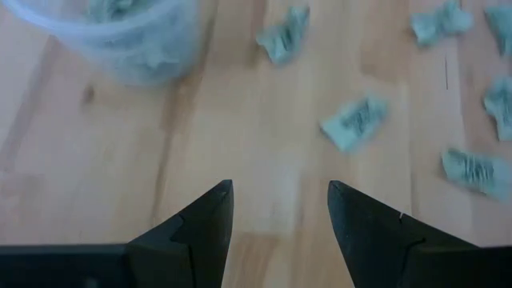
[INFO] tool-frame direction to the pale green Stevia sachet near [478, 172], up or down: Down
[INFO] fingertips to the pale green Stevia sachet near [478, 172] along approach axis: 8.2 cm
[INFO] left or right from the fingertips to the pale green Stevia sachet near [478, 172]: Right
